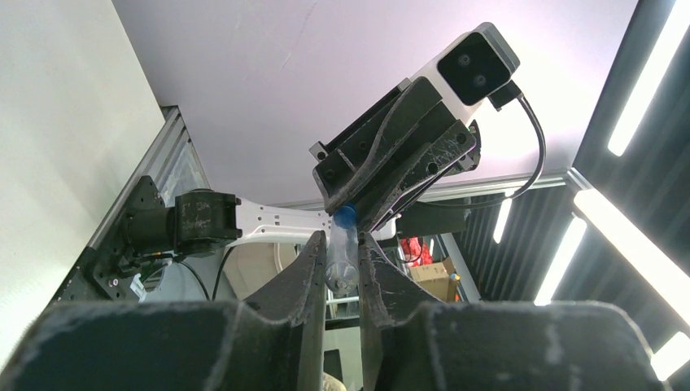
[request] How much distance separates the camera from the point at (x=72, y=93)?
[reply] 419 millimeters.
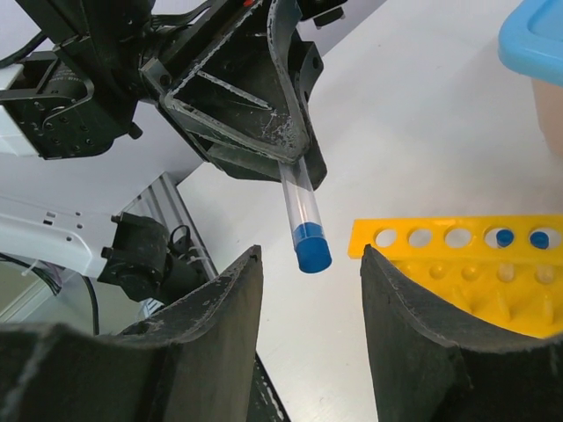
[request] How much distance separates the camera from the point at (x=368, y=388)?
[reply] 363 millimeters.
